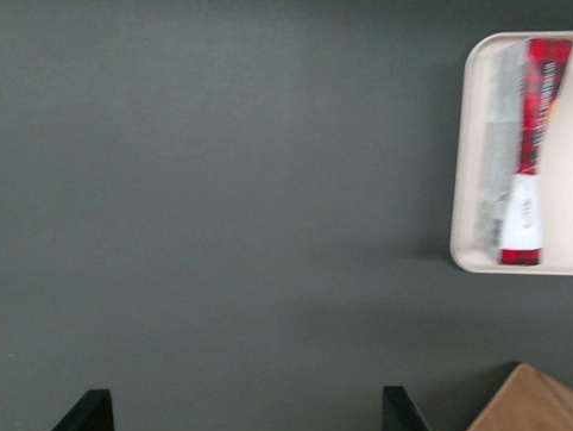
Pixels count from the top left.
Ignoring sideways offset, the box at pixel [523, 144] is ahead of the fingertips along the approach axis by 284 mm.
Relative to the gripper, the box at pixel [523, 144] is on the right.
